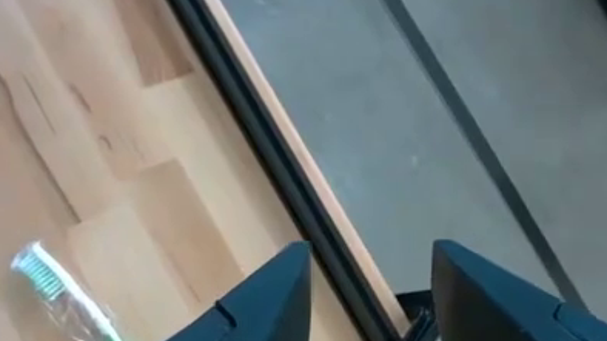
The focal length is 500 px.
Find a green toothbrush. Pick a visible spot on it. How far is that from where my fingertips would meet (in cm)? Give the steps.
Where the fingertips would meet: pixel (384, 267), depth ≈ 10.9 cm
Green toothbrush: pixel (70, 307), depth ≈ 29.6 cm
Ahead = object depth - fingertip depth = 29.6 - 10.9 = 18.7 cm
Right of the fingertips ≈ -16.8 cm
Down from the fingertips ≈ 5.6 cm
Total distance = √(ahead² + right² + down²) = √(18.7² + (-16.8)² + 5.6²) = 25.8 cm
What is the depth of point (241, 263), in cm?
35.0
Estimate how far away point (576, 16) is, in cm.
221.9
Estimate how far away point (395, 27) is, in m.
1.704
